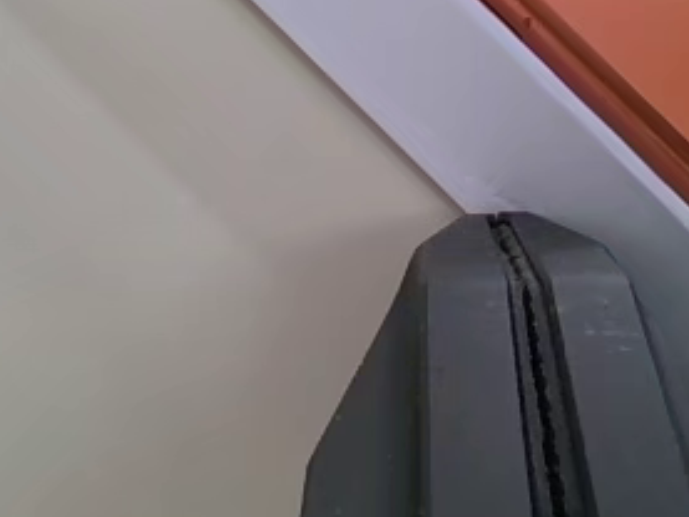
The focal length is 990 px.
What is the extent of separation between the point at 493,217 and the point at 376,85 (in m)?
0.018

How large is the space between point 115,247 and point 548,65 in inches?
1.70

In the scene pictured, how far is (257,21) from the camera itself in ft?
0.339

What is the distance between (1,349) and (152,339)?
1.2 centimetres

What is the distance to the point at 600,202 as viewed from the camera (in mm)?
89

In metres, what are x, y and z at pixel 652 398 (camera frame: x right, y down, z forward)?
(0.020, 0.009, 0.065)

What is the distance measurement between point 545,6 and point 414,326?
0.120 ft

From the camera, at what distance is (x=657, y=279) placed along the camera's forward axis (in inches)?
3.53

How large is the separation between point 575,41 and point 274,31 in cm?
3.2

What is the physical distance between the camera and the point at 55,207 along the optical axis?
8.9 cm

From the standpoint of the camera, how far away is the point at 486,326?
0.230ft

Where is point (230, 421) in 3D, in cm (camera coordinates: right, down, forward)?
(-1.0, 1.4, 8.6)

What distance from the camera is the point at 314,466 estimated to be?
0.069m

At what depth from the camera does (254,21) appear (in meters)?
0.103

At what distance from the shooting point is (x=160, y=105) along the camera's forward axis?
0.100m

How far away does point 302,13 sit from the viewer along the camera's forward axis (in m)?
0.099

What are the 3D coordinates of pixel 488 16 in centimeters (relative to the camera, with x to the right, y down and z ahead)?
(1.3, -2.2, 8.8)

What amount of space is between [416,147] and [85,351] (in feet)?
0.123
